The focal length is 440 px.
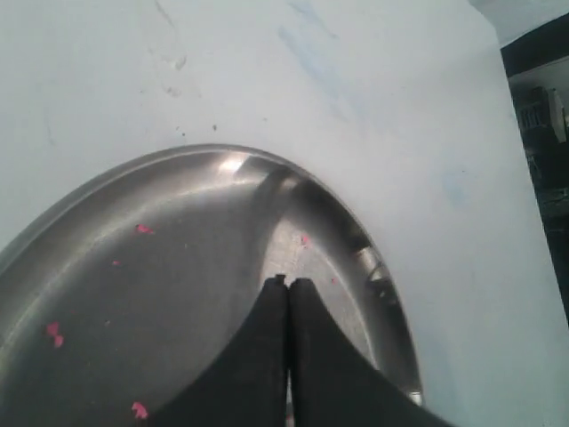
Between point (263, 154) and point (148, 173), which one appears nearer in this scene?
point (148, 173)

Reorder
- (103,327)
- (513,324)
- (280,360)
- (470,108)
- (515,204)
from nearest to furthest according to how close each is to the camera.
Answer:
(280,360)
(103,327)
(513,324)
(470,108)
(515,204)

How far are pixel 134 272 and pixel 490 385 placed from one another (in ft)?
1.16

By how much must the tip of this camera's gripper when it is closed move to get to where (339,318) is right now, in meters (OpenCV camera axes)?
(0.031, 0.041, 0.140)

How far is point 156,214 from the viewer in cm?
18.3

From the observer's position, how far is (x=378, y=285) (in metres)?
0.28

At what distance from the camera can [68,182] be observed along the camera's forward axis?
16.4cm

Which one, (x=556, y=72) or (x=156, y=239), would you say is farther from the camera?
(x=556, y=72)

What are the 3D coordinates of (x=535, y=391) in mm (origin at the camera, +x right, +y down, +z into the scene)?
(269, 211, 471)

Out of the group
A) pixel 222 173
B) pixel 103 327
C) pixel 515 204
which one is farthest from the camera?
pixel 515 204

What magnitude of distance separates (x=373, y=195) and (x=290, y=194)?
0.347 ft

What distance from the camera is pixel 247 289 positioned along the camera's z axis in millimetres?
214

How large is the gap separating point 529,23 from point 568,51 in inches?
67.64

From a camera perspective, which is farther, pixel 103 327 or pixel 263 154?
pixel 263 154

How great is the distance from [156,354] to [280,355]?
4.36 inches

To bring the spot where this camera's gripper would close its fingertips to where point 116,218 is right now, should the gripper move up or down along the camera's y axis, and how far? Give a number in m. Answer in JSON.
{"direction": "up", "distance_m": 0.023}

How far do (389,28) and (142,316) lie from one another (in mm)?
357

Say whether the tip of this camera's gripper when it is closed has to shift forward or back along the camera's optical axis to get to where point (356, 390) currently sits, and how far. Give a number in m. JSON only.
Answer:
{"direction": "back", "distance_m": 0.051}

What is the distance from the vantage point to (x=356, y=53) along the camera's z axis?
0.36m

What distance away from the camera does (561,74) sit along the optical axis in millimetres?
2410

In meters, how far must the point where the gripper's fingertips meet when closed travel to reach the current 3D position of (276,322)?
0.03

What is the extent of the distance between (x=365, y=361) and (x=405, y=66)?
1.300 ft

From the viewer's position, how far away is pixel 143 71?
20.2cm

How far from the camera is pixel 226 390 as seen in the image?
68 mm

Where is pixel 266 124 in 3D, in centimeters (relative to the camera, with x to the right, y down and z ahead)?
(-1.0, -4.1, 25.6)

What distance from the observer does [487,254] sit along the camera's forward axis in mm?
470

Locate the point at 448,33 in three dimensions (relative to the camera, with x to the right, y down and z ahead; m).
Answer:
(0.206, -0.200, 0.550)
